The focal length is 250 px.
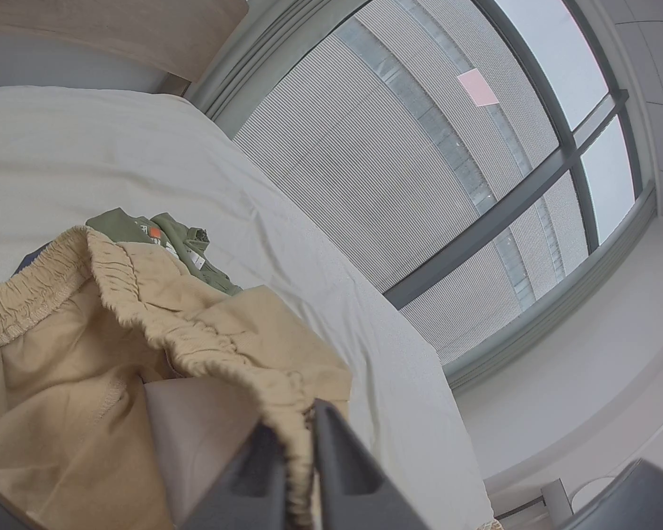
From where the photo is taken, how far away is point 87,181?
0.757 feet

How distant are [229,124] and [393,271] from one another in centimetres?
128.3

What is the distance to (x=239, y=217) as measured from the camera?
54.4 centimetres

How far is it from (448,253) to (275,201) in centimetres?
117.2

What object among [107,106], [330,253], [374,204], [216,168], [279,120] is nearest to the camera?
[107,106]

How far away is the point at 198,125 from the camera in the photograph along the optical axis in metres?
0.730

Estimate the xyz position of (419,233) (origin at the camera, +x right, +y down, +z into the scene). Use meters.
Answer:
(0.553, -0.198, 1.514)

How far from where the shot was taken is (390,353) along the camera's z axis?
0.779 m

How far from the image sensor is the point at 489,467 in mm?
1276

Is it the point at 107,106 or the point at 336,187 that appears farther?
the point at 336,187

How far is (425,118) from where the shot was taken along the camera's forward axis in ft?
3.997

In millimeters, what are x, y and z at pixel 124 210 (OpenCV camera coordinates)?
(-287, -81, 267)

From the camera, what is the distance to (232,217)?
0.516m

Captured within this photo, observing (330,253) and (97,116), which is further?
(330,253)

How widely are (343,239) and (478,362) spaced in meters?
1.427

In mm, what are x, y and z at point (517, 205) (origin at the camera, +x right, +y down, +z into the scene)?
(1164, -370, 1328)

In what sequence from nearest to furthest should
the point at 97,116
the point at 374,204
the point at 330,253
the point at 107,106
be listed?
the point at 97,116 < the point at 107,106 < the point at 330,253 < the point at 374,204

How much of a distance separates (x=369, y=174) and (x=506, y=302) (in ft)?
4.584

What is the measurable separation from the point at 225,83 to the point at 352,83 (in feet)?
2.129

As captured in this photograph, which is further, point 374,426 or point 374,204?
point 374,204

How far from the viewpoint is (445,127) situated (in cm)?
124.2

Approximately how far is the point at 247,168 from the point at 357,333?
71.1 cm

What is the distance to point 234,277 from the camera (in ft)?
1.266
